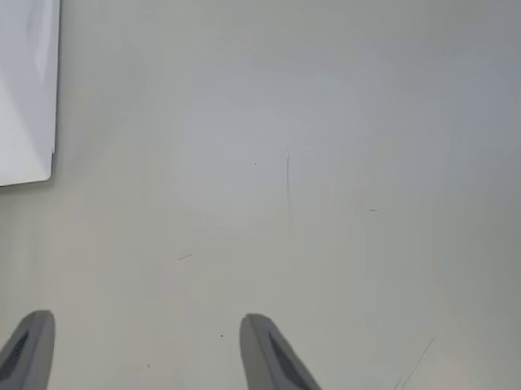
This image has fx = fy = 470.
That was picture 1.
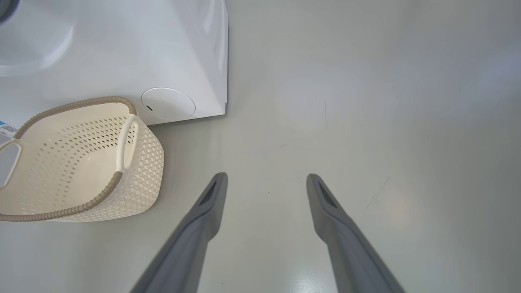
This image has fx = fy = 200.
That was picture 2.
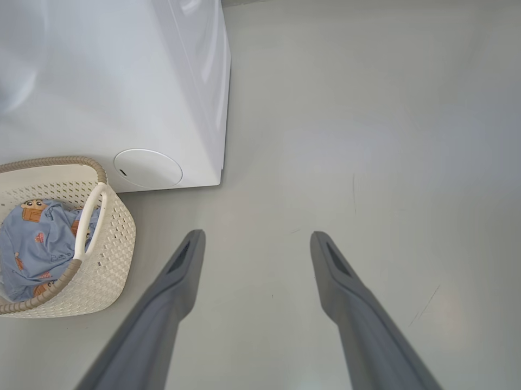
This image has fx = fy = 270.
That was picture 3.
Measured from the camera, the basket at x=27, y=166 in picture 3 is 38.9 centimeters away.
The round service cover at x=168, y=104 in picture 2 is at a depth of 42.4 centimeters.
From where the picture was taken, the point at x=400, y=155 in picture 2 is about 39.1 centimeters away.
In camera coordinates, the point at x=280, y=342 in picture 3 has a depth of 35.3 centimeters.
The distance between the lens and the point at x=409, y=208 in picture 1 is 47.8 centimeters.
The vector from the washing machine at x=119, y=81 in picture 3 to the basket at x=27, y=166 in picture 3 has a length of 24.0 centimeters.
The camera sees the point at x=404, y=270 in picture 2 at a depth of 30.8 centimeters.
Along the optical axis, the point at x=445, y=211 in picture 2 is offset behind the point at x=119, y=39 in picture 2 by 4.7 centimeters.
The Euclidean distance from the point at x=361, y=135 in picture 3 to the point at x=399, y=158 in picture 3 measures 8.2 centimeters.
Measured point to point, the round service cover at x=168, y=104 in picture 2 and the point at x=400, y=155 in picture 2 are 48.5 centimeters apart.
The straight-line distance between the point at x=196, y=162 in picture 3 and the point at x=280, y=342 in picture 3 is 28.5 centimeters.
